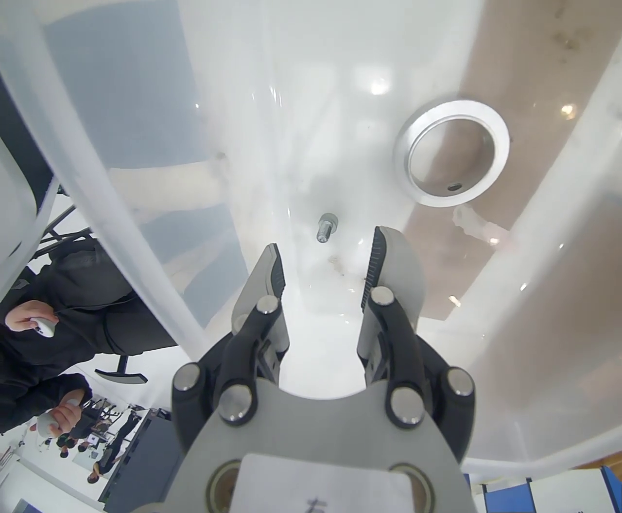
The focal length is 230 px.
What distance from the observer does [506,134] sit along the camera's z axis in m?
0.104

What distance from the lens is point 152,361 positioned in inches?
99.30

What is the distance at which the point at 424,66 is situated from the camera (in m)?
0.099

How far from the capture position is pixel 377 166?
0.129 metres

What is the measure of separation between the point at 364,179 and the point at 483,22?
8.0 centimetres

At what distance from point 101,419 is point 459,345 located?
269.69 inches

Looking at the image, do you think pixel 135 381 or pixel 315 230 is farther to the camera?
pixel 135 381

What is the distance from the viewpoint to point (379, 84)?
0.105 m

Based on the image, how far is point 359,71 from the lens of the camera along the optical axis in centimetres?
10.3

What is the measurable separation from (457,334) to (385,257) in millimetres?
168

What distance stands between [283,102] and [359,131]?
0.041 metres

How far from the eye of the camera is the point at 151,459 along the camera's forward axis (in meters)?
3.134

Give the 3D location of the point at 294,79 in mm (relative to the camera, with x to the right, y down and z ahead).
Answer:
(-12, -77, 108)

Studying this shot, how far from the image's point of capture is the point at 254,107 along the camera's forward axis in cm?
11.7

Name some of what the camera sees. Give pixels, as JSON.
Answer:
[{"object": "clear bin", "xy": [122, 219]}]

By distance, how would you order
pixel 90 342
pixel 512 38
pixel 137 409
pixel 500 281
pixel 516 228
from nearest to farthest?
pixel 512 38
pixel 516 228
pixel 500 281
pixel 90 342
pixel 137 409

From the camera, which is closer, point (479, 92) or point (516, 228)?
point (479, 92)

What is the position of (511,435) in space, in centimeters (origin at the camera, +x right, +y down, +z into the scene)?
(13.4, 13.5, 15.3)
